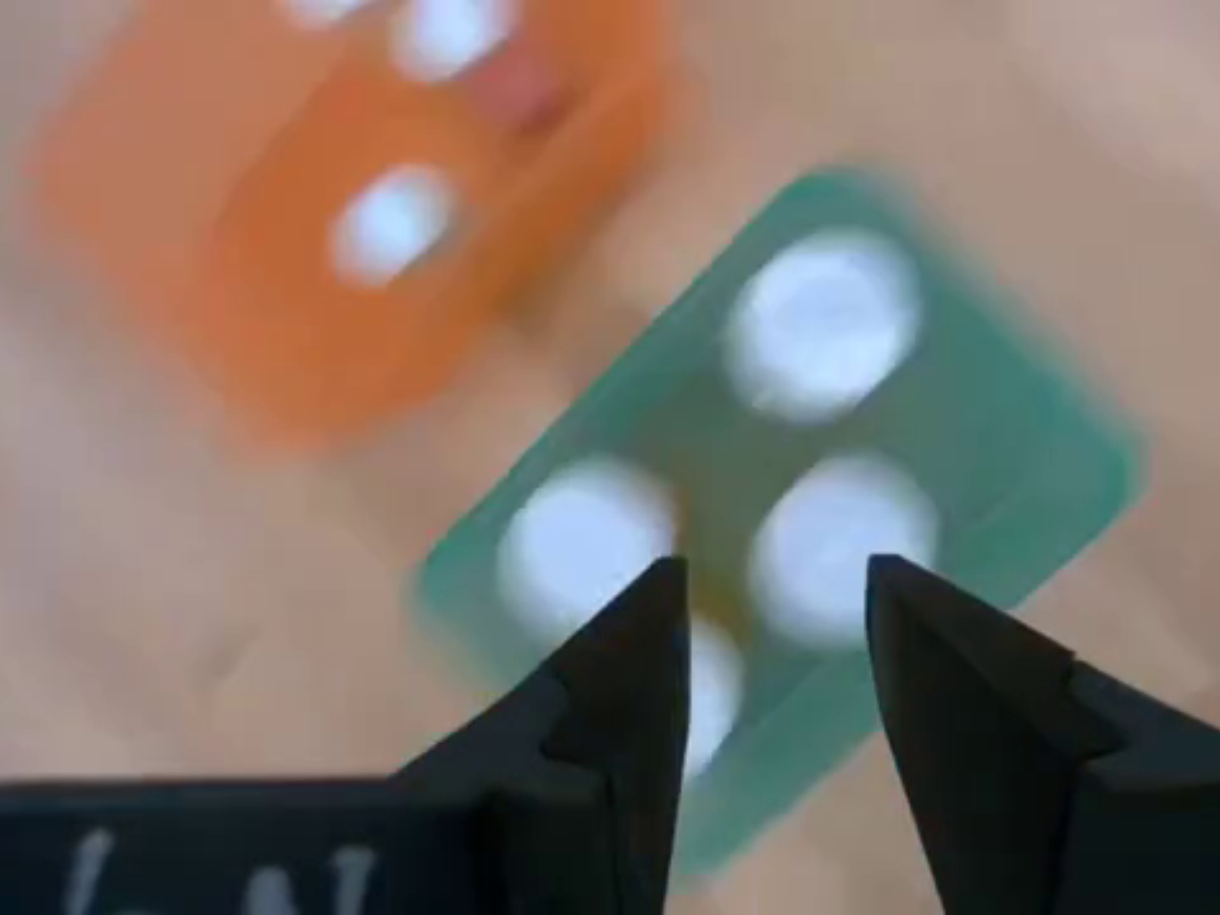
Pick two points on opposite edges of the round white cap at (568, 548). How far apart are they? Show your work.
True size ≈ 5.9 cm
Endpoints: (506, 601), (650, 480)
Size in the image = √((650 - 506)² + (601 - 480)²) = 188 px
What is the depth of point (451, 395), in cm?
30.8
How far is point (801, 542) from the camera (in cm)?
22.6
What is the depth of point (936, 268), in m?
0.231
